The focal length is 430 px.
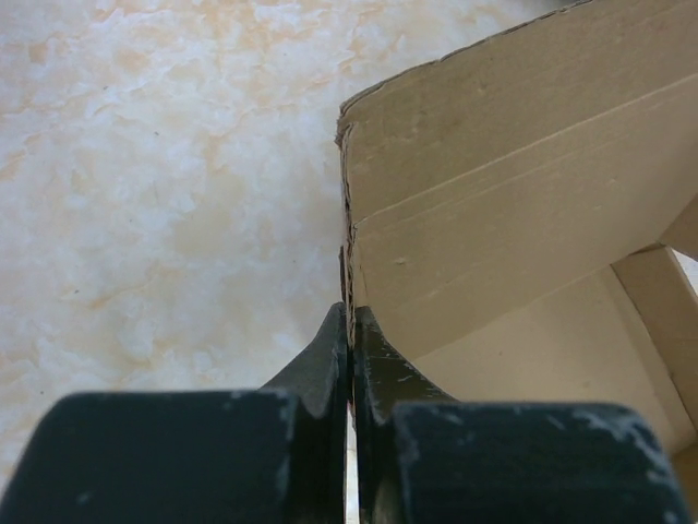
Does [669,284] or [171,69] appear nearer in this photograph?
[669,284]

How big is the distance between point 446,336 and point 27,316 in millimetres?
319

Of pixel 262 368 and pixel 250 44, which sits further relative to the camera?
pixel 250 44

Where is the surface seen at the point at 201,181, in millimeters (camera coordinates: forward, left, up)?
(359, 130, 68)

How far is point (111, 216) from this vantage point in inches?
13.45

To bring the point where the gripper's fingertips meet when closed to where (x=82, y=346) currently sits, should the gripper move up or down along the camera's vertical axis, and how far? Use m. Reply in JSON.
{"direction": "down", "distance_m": 0.045}

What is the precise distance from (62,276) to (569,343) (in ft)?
1.386

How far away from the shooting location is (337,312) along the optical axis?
0.138 m

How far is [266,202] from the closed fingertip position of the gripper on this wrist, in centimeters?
24.0

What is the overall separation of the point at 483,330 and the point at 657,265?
0.152 meters

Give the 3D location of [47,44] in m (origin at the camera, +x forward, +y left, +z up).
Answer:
(0.357, 0.260, 0.185)

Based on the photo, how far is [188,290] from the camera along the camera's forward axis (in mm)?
342

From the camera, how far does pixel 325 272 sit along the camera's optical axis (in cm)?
36.4

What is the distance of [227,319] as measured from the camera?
13.52 inches

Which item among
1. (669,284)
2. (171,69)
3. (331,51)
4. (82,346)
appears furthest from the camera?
(331,51)

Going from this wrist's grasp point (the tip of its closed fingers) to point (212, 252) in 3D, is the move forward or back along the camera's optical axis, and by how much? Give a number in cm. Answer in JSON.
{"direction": "forward", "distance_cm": 20.1}

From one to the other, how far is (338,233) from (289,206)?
0.157 feet

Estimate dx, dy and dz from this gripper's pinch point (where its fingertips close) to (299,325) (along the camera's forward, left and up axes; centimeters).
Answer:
(20.3, 4.6, -3.3)

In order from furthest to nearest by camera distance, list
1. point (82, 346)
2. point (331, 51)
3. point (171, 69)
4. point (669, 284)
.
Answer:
1. point (331, 51)
2. point (171, 69)
3. point (669, 284)
4. point (82, 346)

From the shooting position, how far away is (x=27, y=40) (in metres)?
0.355

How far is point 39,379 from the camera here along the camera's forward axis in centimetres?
31.3

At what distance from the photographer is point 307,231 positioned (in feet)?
1.204

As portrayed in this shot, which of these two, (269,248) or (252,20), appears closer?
(269,248)

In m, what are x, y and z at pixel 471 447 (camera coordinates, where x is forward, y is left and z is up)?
(0.031, -0.009, -0.014)

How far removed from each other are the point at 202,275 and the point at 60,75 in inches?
8.21

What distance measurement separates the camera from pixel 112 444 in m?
0.031

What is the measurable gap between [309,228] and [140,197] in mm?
141
